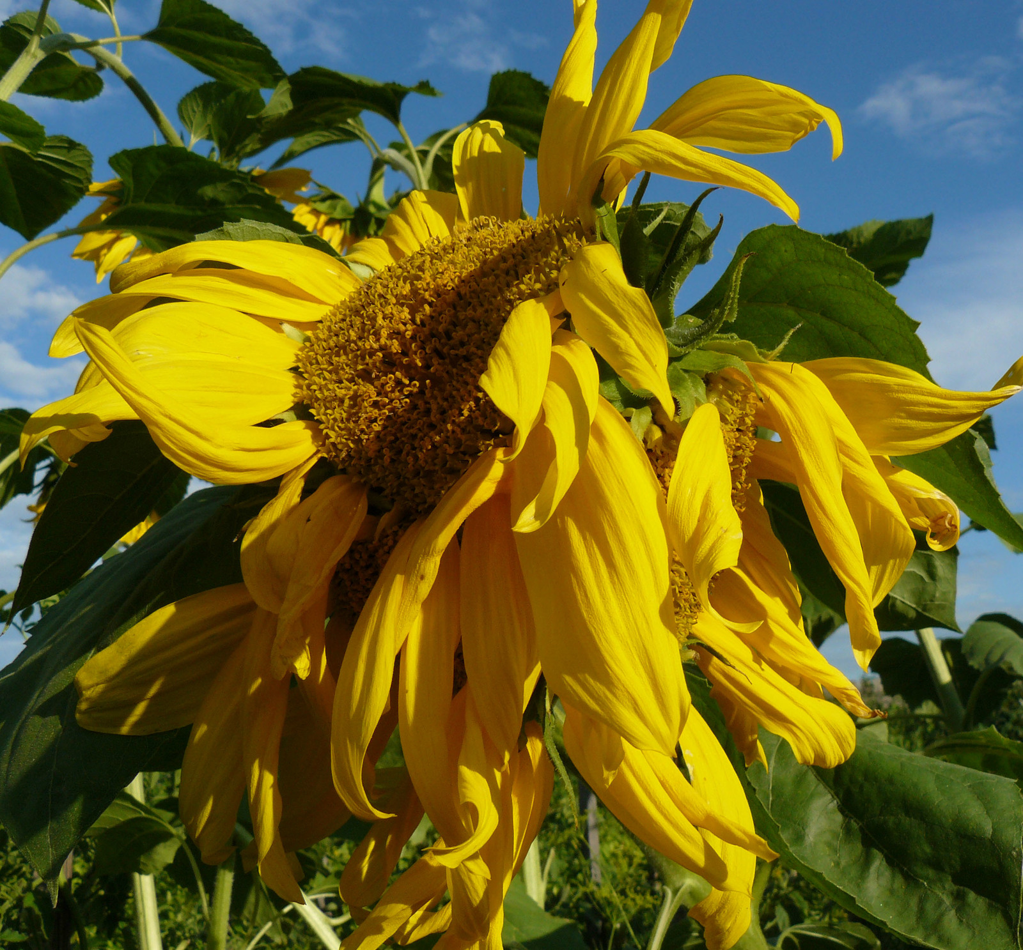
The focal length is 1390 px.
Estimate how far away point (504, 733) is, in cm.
40.7
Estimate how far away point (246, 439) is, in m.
0.431
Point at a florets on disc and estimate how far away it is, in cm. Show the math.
Location: (426, 355)
Endpoints: (348, 469), (524, 220)
Span in the image = sqrt((524 - 348)**2 + (469 - 220)**2) = 305 px
Physical span ~ 9.7 cm
Depth = focal length * physical span / span in the image = 1390 * 9.7 / 305 = 44.2 cm
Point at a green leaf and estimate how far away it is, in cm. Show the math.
Location: (814, 301)
Endpoints: (729, 265), (925, 351)
Span in the image = sqrt((925 - 729)**2 + (351 - 265)**2) = 214 px
Physical span ~ 7.5 cm
Depth = focal length * physical span / span in the image = 1390 * 7.5 / 214 = 48.7 cm
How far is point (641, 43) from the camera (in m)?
0.436
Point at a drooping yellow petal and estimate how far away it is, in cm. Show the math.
Location: (608, 592)
Endpoints: (601, 399), (635, 745)
Span in the image = sqrt((635 - 601)**2 + (745 - 399)**2) = 348 px
Physical span ~ 9.6 cm
Depth = focal length * physical span / span in the image = 1390 * 9.6 / 348 = 38.3 cm
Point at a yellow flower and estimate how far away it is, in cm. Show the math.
Location: (107, 240)
Endpoints: (102, 181), (110, 271)
Span in the image = sqrt((110 - 102)**2 + (271 - 181)**2) = 90 px
Physical span ~ 6.2 cm
Depth = focal length * physical span / span in the image = 1390 * 6.2 / 90 = 95.8 cm
